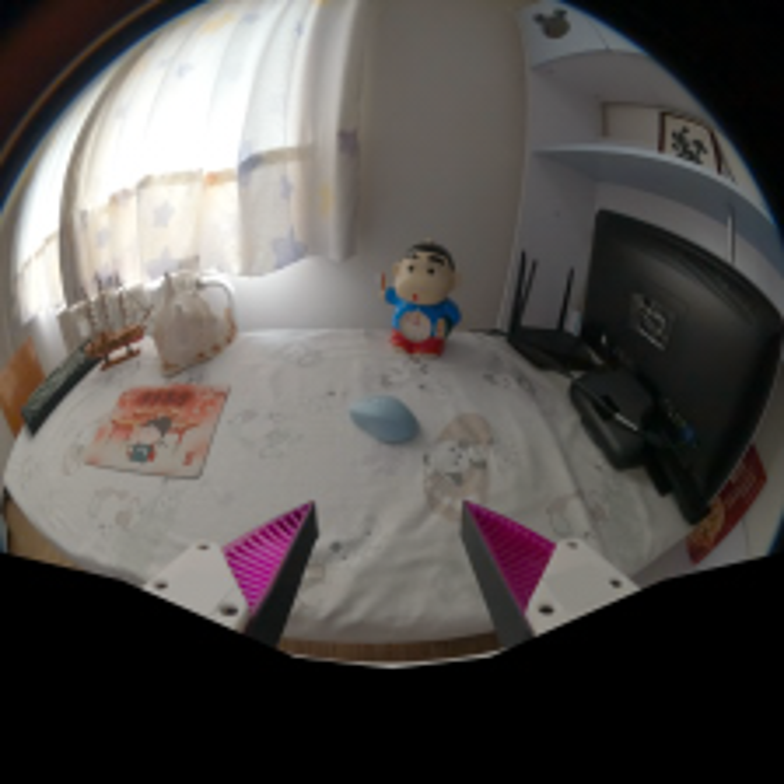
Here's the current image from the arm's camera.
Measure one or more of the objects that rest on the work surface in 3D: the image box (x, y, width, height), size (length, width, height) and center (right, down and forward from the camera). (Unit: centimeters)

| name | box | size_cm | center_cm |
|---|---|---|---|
| light blue computer mouse | [350, 396, 70, 48] | [9.0, 4.8, 3.8] | [-1.0, 3.8, 42.0] |

